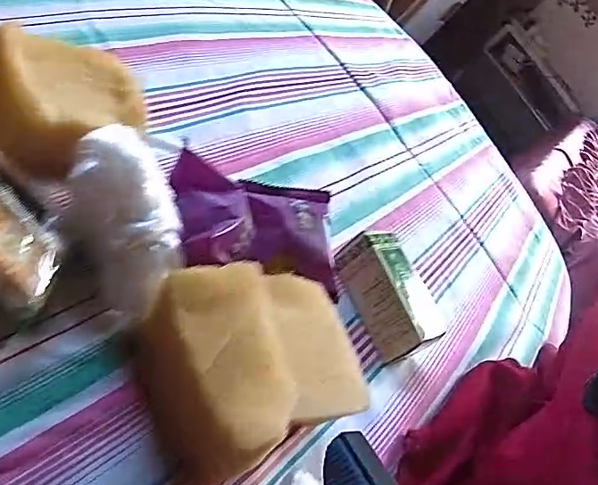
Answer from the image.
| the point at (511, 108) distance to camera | 244.2 cm |
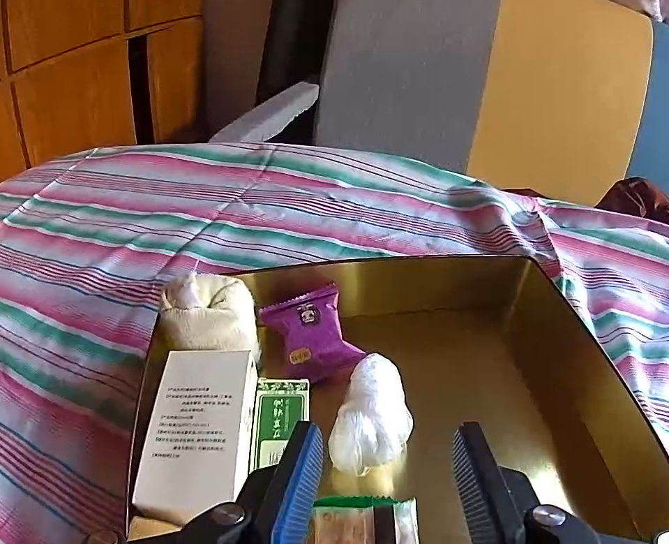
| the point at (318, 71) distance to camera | 101.5 cm |
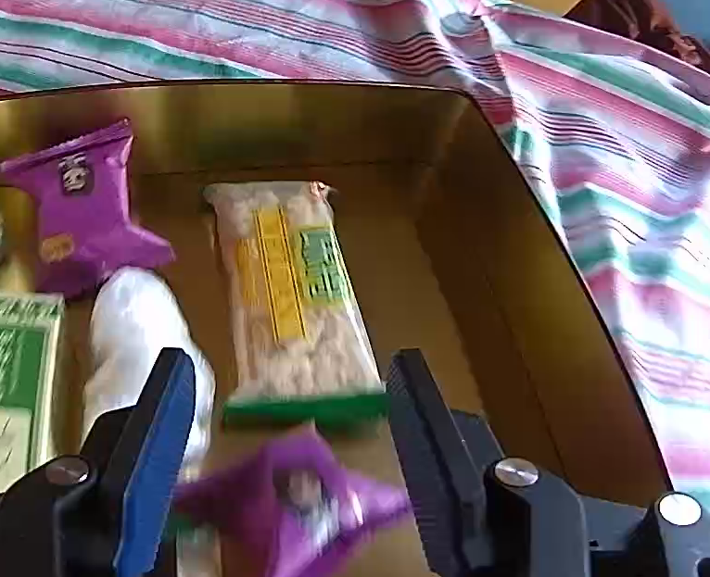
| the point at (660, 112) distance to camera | 38.4 cm |
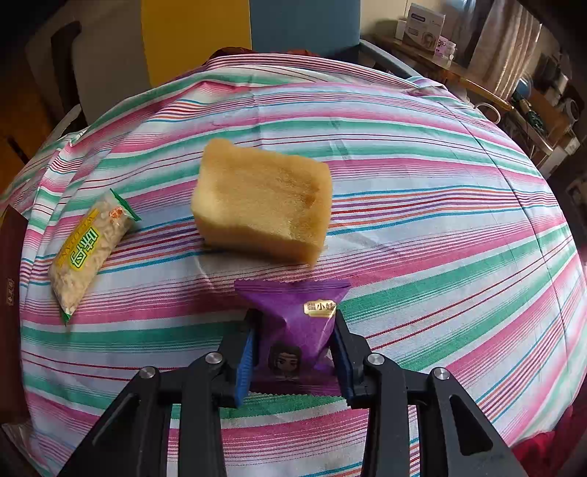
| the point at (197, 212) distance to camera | 10.0 cm |
